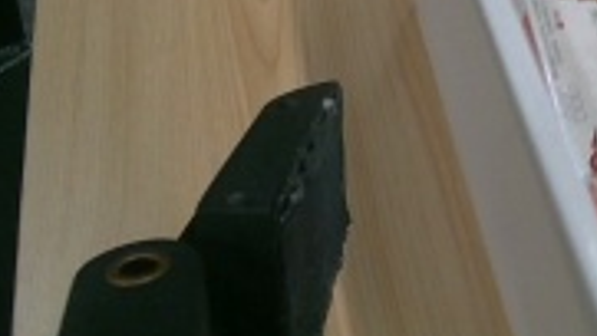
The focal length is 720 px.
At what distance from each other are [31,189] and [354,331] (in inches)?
5.38

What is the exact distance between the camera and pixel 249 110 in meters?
0.308

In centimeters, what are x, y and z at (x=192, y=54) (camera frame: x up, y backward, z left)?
(5.0, -32.5, 4.4)

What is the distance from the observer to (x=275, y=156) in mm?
82

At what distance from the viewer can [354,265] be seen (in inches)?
10.71

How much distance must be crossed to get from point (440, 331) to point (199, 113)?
133mm

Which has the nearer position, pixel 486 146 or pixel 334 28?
pixel 486 146

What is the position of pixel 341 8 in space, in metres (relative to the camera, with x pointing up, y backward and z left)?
(0.073, -0.328, -0.020)

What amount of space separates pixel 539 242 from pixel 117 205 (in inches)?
6.63

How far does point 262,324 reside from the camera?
0.076 metres

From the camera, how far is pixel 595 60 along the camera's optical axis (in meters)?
0.265

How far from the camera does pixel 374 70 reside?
12.22 inches

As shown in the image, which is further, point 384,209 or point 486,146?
point 384,209

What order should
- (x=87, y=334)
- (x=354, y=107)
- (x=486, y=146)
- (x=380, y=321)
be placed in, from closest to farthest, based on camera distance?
(x=87, y=334), (x=486, y=146), (x=380, y=321), (x=354, y=107)

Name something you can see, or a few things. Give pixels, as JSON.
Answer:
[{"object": "bin", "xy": [479, 31]}]

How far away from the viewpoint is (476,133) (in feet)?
0.796

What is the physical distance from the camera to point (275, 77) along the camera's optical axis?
1.032 ft

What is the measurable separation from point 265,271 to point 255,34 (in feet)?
0.861
